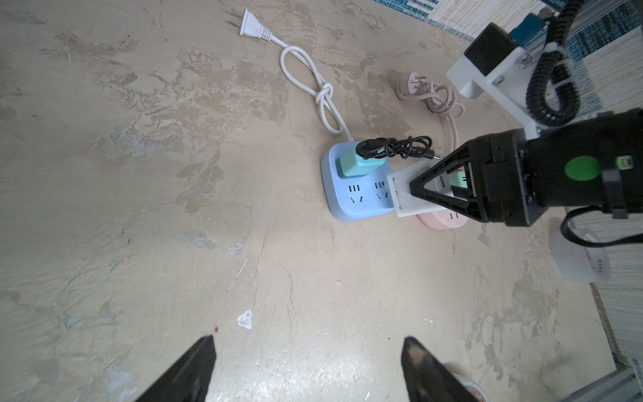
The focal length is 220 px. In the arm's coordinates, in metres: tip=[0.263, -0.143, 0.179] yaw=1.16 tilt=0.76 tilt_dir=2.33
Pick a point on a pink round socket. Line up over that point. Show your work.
Pink round socket: at (445, 219)
Going straight down, the gripper lands at: (253, 277)
Gap right in the image ≈ 0.277 m
Gap up in the image ≈ 0.068 m
Image right, in the arm's axes = (cos(yaw), sin(yaw)) = (cos(1.16), sin(1.16)) = (0.399, 0.917)
Image up, in the arm's axes = (-sin(yaw), cos(yaw)) = (-0.917, 0.399)
Move = gap right × image right + gap up × image up = 0.277 × (0.399, 0.917) + 0.068 × (-0.917, 0.399) = (0.048, 0.281) m
New position = tip + move = (0.263, -0.143) + (0.048, 0.281) = (0.311, 0.138) m
Distance to move = √(0.048² + 0.281²) = 0.285 m
Lined up before the move (within 0.02 m)? 0.285 ≥ 0.02, so no
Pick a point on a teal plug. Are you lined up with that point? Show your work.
Teal plug: at (356, 166)
Going straight down, the gripper lands at: (253, 277)
Gap right in the image ≈ 0.101 m
Gap up in the image ≈ 0.114 m
Image right, in the arm's axes = (cos(yaw), sin(yaw)) = (cos(1.16), sin(1.16)) = (0.399, 0.917)
Image up, in the arm's axes = (-sin(yaw), cos(yaw)) = (-0.917, 0.399)
Move = gap right × image right + gap up × image up = 0.101 × (0.399, 0.917) + 0.114 × (-0.917, 0.399) = (-0.064, 0.138) m
New position = tip + move = (0.263, -0.143) + (-0.064, 0.138) = (0.199, -0.005) m
Distance to move = √((-0.064)² + 0.138²) = 0.152 m
Lined up (within 0.02 m)? 0.152 ≥ 0.02, so no
